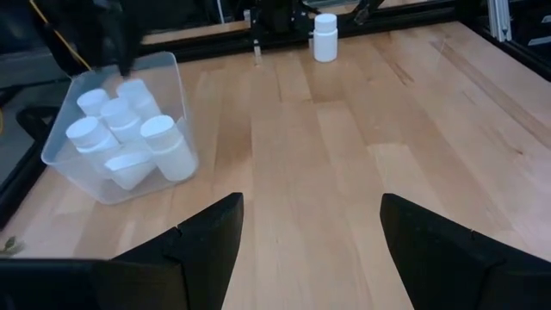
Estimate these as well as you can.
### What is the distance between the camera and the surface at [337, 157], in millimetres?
I'd say 331 millimetres.

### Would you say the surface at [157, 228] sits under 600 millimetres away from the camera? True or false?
True

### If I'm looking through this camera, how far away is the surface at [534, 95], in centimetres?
36.9 centimetres.

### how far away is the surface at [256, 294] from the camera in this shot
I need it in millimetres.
Around 231 millimetres.

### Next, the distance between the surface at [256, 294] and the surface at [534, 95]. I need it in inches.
Approximately 17.1 inches.

